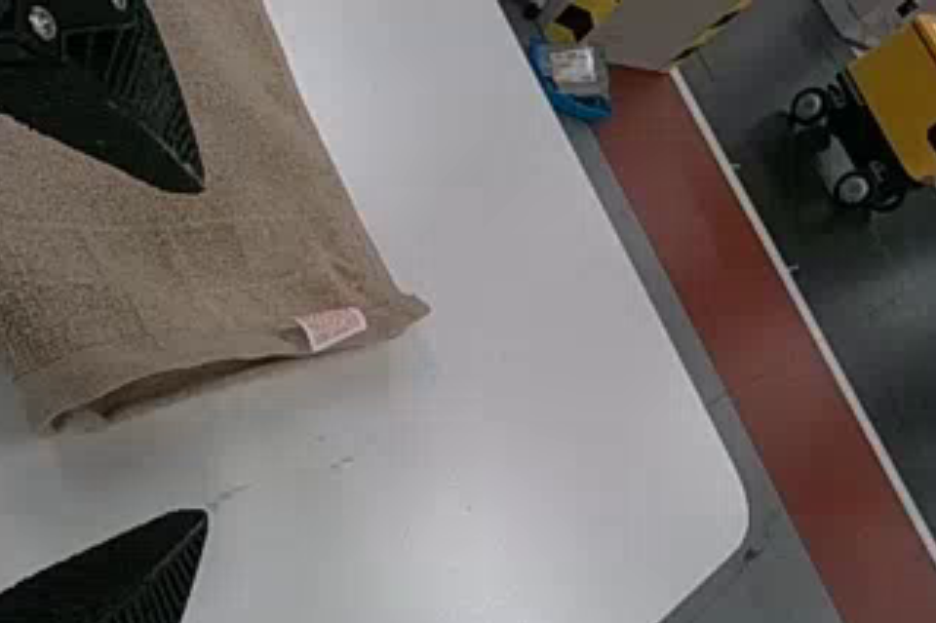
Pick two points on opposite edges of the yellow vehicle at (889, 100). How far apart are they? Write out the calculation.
Actual size ≈ 70.9 cm
Edges: (866, 57), (932, 178)
Size in the image = √((932 - 866)² + (178 - 57)²) = 138 px
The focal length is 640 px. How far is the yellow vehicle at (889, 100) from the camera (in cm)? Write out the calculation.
Depth = focal length · actual size / size in the image = 640 · 70.9 / 138 = 328.8 cm
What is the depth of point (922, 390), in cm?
310.2
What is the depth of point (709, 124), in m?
2.90
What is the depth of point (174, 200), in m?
0.27
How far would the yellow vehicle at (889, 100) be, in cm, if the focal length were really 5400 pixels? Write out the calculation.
Depth = focal length · actual size / size in the image = 5400 · 70.9 / 138 = 2774.3 cm
